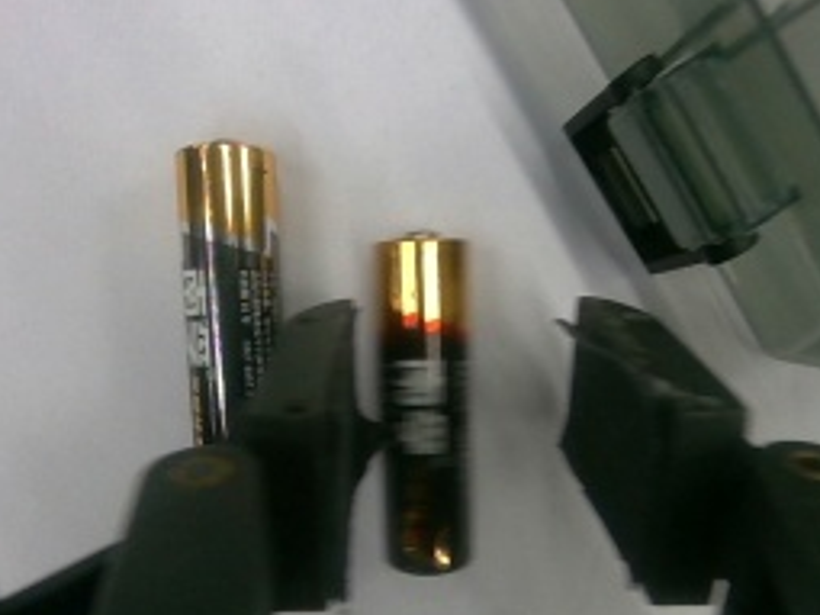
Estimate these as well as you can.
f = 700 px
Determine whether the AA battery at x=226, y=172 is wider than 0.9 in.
nope

